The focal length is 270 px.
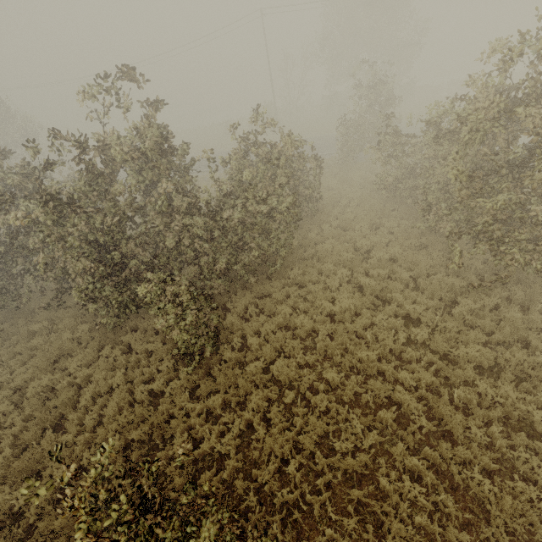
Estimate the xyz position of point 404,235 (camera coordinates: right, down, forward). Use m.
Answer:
(5.91, -1.60, 12.02)

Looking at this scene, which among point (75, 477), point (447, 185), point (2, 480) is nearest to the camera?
point (75, 477)

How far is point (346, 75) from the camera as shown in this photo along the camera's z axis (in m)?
28.9

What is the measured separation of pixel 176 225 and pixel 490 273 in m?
10.7

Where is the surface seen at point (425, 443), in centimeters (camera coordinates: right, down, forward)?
(339, 378, 595)

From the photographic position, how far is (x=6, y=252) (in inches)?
397

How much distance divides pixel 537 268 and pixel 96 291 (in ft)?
40.3

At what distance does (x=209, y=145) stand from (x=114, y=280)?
33025 mm

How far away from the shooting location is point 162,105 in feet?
28.9

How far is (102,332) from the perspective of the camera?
10.2 metres

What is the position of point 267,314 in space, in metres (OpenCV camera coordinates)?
(-0.14, 1.57, 9.77)

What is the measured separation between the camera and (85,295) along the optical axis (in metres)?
8.52

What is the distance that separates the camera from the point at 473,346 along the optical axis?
23.2 feet

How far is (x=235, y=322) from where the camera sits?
371 inches

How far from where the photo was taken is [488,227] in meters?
7.16

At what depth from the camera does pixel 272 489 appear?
5.74m

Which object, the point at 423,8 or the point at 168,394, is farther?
the point at 423,8

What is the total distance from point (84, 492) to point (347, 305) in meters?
7.45

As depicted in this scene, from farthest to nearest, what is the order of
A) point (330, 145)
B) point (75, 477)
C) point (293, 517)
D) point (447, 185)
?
point (330, 145)
point (447, 185)
point (293, 517)
point (75, 477)

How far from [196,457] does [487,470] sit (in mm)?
6188

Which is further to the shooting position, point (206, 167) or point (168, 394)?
point (206, 167)

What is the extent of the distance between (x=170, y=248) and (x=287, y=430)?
671cm

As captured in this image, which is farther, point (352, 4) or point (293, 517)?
point (352, 4)
